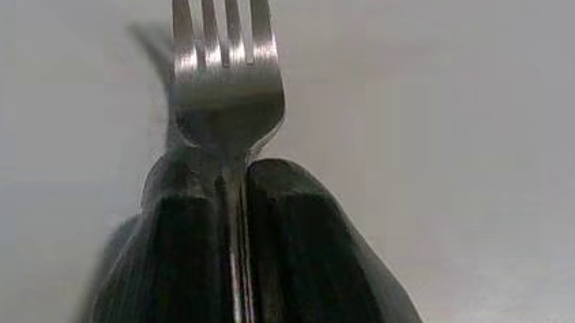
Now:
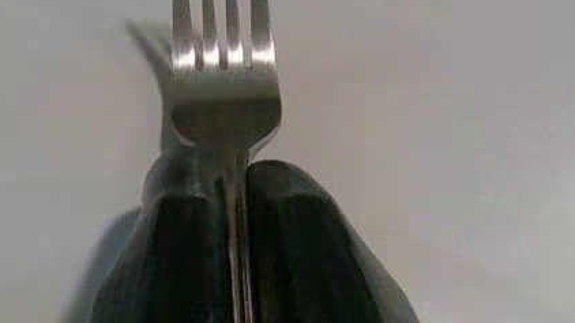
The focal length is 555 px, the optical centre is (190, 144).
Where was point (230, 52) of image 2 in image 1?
moved
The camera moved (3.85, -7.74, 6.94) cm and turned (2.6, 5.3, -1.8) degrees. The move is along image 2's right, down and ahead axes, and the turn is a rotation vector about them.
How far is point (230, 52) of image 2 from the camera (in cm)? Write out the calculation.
In image 1: it moved, so can't triangulate
Estimated depth ~ 12.5 cm
